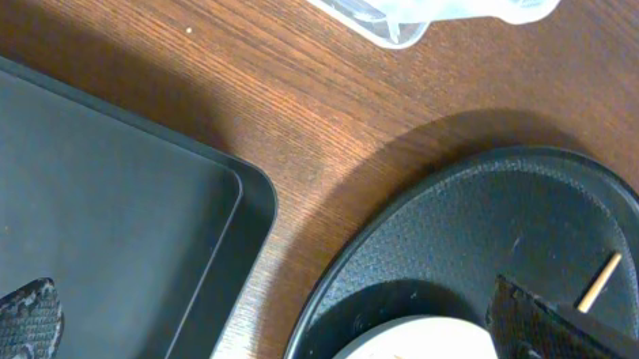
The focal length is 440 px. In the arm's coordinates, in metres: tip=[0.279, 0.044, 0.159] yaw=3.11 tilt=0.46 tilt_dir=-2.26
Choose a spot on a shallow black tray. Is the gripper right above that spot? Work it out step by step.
Shallow black tray: pixel (7, 184)
Where the gripper would land: (191, 173)
Error right in the picture ≈ -0.095 m
Error up in the picture ≈ -0.002 m
Picture right, in the arm's axes = (cos(yaw), sin(yaw)) = (cos(3.11), sin(3.11)) = (-1.000, 0.032)
Picture up, in the arm's axes = (-sin(yaw), cos(yaw)) = (-0.032, -1.000)
Move = error right · picture right + error up · picture up = -0.095 · (-1.000, 0.032) + (-0.002) · (-0.032, -1.000) = (0.095, -0.001) m
Target = tip + move = (0.279, 0.044) + (0.095, -0.001) = (0.374, 0.043) m
Distance to move = √(0.095² + (-0.001)²) = 0.095 m
Lined up (within 0.02 m)? 0.095 ≥ 0.02, so no
